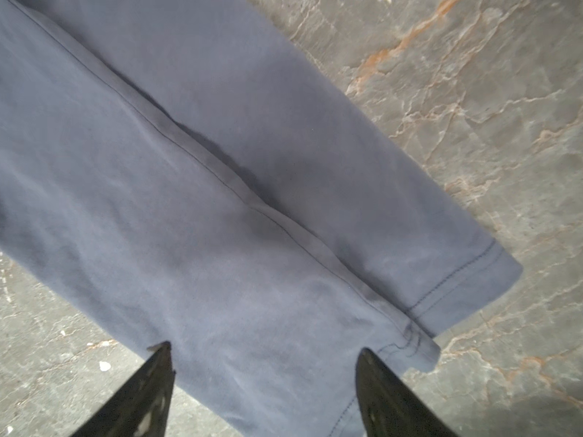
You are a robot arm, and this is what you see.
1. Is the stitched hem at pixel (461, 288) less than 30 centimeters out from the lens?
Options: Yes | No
Yes
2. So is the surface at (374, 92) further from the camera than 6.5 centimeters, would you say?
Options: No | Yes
Yes
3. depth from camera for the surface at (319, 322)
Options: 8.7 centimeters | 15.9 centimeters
15.9 centimeters
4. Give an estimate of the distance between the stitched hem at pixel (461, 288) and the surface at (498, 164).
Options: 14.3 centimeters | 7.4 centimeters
7.4 centimeters
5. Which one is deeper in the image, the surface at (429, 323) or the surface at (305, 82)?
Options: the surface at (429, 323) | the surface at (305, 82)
the surface at (429, 323)
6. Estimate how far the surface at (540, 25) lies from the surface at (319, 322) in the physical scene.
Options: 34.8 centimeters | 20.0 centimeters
20.0 centimeters
